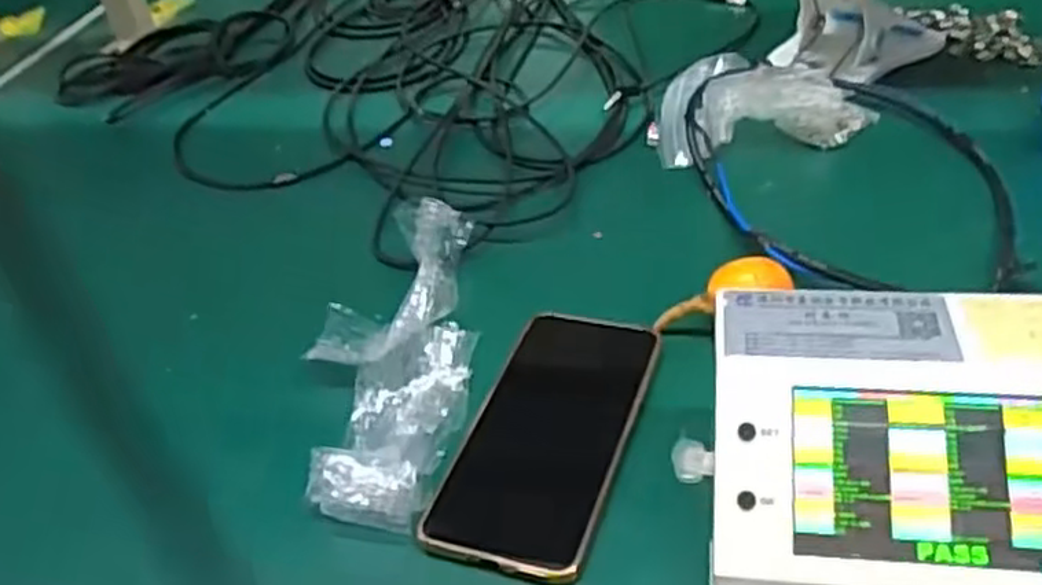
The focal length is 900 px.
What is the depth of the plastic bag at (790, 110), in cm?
65.7
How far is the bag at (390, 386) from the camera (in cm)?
47.3
